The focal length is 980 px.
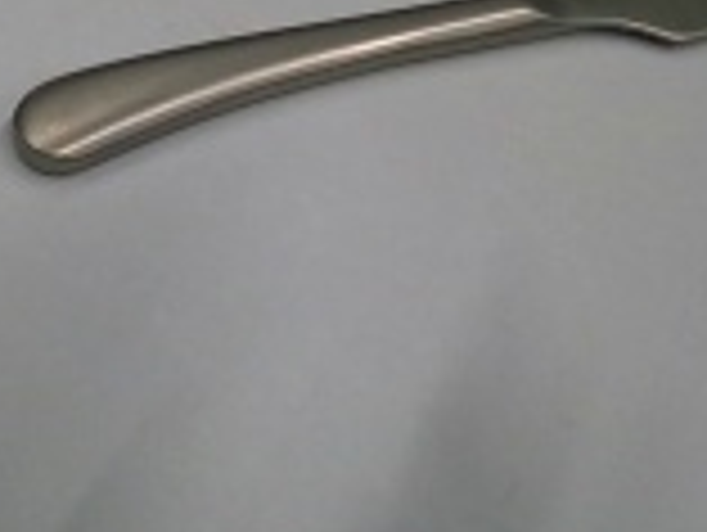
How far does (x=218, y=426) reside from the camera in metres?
0.146

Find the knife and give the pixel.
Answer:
(362, 51)

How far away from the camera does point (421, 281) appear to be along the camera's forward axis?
169 mm

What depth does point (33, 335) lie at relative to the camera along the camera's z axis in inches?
5.77

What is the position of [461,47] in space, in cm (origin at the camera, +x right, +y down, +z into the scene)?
(2.1, -4.5, 20.1)

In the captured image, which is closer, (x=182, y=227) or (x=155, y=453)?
(x=155, y=453)

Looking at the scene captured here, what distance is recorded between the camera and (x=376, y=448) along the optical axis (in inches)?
5.92

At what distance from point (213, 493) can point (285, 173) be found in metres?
0.061

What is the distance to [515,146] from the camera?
0.192 m

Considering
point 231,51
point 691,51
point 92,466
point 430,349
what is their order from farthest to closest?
1. point 691,51
2. point 231,51
3. point 430,349
4. point 92,466

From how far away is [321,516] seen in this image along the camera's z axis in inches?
5.63

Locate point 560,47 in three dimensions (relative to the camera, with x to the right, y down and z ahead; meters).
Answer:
(0.043, -0.046, 0.210)

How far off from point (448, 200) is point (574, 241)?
0.024m

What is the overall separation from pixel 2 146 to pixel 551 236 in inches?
3.90

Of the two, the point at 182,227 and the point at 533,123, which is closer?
the point at 182,227

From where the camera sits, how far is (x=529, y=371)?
0.540ft

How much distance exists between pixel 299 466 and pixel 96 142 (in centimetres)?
6.5

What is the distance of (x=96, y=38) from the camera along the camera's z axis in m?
0.184
